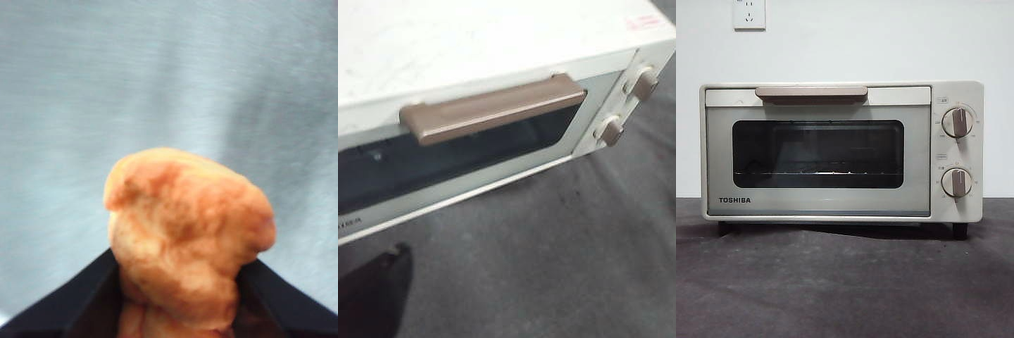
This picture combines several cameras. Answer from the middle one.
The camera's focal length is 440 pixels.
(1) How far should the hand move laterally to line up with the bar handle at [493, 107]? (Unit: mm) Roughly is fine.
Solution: left: 43 mm
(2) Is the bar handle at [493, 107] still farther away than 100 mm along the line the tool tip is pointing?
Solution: yes
